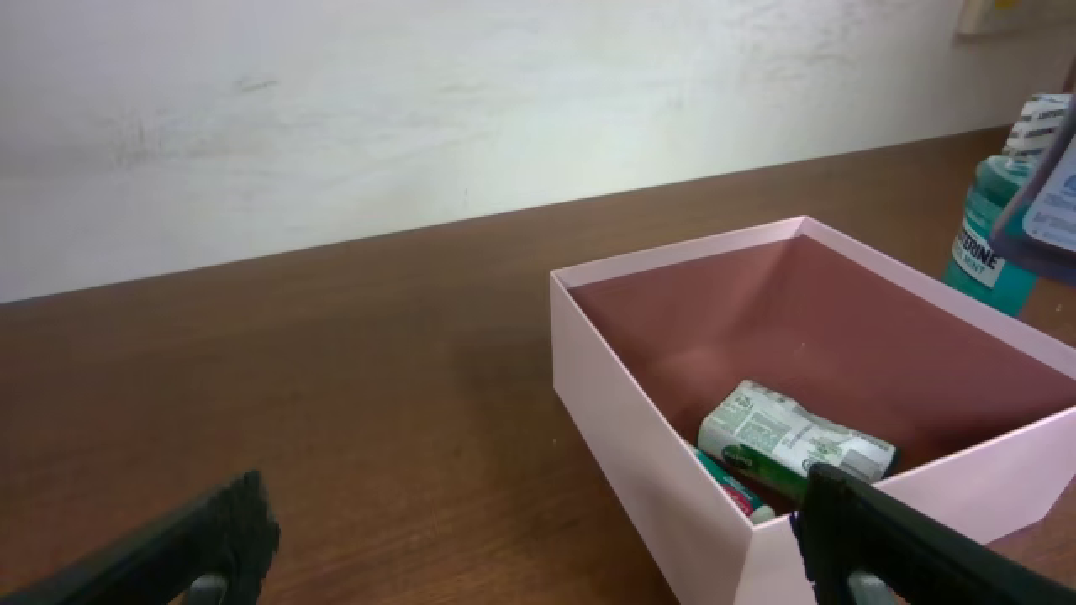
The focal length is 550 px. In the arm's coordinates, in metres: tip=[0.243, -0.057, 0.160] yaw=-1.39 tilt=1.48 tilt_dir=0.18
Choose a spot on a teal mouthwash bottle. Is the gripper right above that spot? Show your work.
Teal mouthwash bottle: pixel (987, 278)
Going straight down, the gripper lands: below the image
Offset right in the image ≈ 0.285 m
Offset up in the image ≈ 0.242 m
Image right, in the arm's axes = (cos(yaw), sin(yaw)) = (cos(-1.39), sin(-1.39)) = (0.180, -0.984)
Image up, in the arm's axes = (-sin(yaw), cos(yaw)) = (0.984, 0.180)
Move = offset right · image right + offset up · image up = 0.285 · (0.180, -0.984) + 0.242 · (0.984, 0.180) = (0.289, -0.237) m
New position = tip + move = (0.243, -0.057) + (0.289, -0.237) = (0.532, -0.294) m
Length of the move = √(0.289² + (-0.237)²) = 0.374 m
Lined up (within 0.02 m)? 0.374 ≥ 0.02, so no
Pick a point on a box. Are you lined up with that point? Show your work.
Box: pixel (770, 303)
Going straight down, the gripper lands: below the image
Offset right in the image ≈ 0.165 m
Offset up in the image ≈ 0.279 m
Image right, in the arm's axes = (cos(yaw), sin(yaw)) = (cos(-1.39), sin(-1.39)) = (0.180, -0.984)
Image up, in the arm's axes = (-sin(yaw), cos(yaw)) = (0.984, 0.180)
Move = offset right · image right + offset up · image up = 0.165 · (0.180, -0.984) + 0.279 · (0.984, 0.180) = (0.304, -0.112) m
New position = tip + move = (0.243, -0.057) + (0.304, -0.112) = (0.547, -0.169) m
Length of the move = √(0.304² + (-0.112)²) = 0.324 m
Lined up (within 0.02 m)? 0.324 ≥ 0.02, so no
